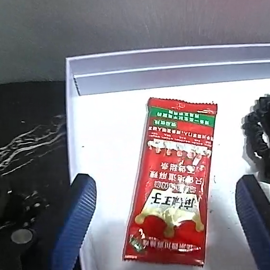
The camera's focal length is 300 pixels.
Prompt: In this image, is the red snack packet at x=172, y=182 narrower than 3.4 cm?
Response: no

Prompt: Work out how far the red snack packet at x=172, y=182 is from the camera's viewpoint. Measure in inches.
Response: 9.2 in

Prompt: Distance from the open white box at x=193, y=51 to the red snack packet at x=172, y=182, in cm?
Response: 10.7 cm

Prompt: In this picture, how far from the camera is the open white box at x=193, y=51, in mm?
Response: 237 mm

